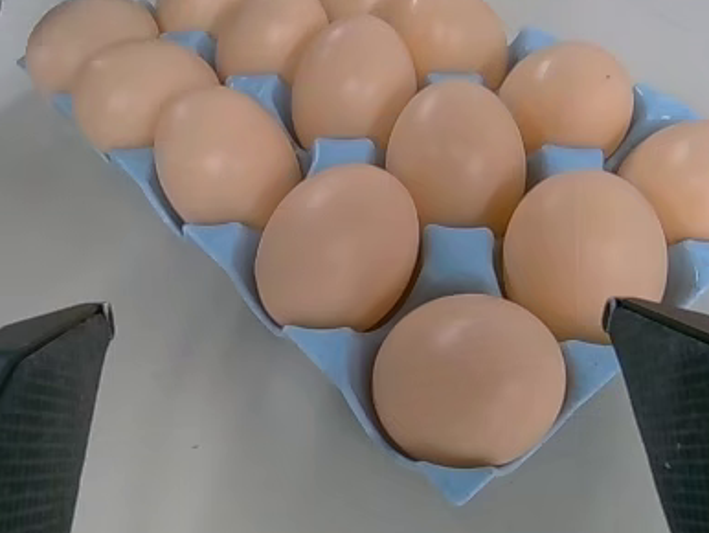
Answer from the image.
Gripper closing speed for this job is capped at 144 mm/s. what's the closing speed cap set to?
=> 144 mm/s
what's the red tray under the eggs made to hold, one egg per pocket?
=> yes, but the tray is light blue
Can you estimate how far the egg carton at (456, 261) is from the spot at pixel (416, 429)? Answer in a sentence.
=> The segment joining the spot at pixel (416, 429) and the egg carton at (456, 261) has a length of 0.047 metres.
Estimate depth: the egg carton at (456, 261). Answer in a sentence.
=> The distance between the lens and the egg carton at (456, 261) is 0.178 metres.
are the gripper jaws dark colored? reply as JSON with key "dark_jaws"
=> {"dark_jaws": true}
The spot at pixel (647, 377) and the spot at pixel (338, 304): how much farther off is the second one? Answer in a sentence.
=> Relative to the spot at pixel (647, 377), the spot at pixel (338, 304) is further back by 0.072 metres.
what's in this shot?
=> A tray of brown eggs sits on a pale grey surface, with a dark gripper jaw on each side of the view.
